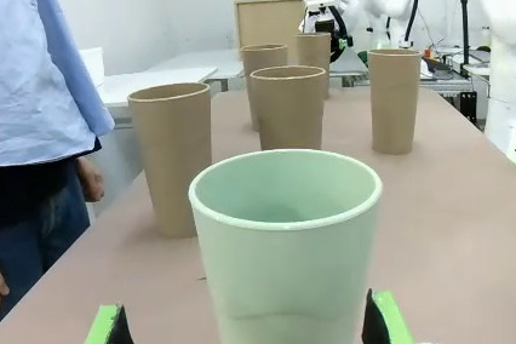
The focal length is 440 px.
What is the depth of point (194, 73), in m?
1.965
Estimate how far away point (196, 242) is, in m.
0.471
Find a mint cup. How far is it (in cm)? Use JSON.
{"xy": [286, 291], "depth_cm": 17.0}
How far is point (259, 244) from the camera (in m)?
0.163
